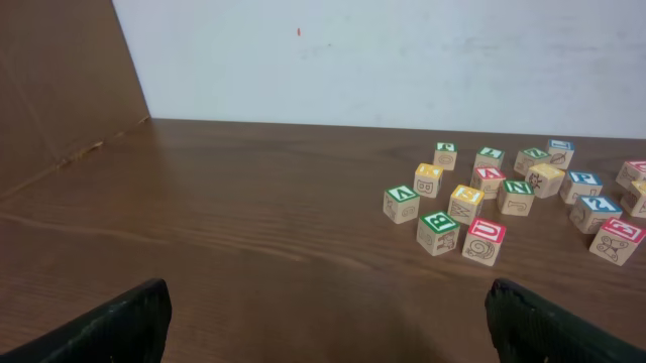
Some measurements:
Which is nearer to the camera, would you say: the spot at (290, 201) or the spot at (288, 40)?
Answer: spot at (290, 201)
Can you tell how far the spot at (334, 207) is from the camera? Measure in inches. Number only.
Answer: 16.0
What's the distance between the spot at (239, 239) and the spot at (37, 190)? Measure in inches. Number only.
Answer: 13.7
